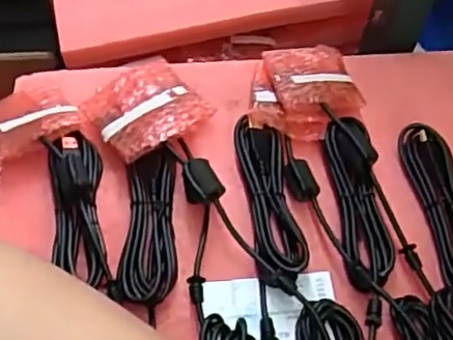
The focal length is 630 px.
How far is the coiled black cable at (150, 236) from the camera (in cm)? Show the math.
Edge pixels: (159, 146), (144, 304)
Physical span ≈ 11.7 cm
Apparent span = √((159 − 144)² + (304 − 146)²) = 159 px
Distance = focal length × physical span / apparent span = 630 × 11.7 / 159 = 46.4 cm
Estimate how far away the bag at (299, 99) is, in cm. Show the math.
Edge pixels: (251, 101), (365, 101)
Physical span ≈ 10.1 cm
Apparent span = 365 − 251 = 114 px
Distance = focal length × physical span / apparent span = 630 × 10.1 / 114 = 55.8 cm
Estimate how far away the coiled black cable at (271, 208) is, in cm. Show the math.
Edge pixels: (245, 114), (286, 276)
Physical span ≈ 12.9 cm
Apparent span = √((286 − 245)² + (276 − 114)²) = 167 px
Distance = focal length × physical span / apparent span = 630 × 12.9 / 167 = 48.7 cm
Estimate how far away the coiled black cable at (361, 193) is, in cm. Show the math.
Edge pixels: (347, 116), (382, 286)
Physical span ≈ 13.2 cm
Apparent span = √((382 − 347)² + (286 − 116)²) = 174 px
Distance = focal length × physical span / apparent span = 630 × 13.2 / 174 = 47.8 cm
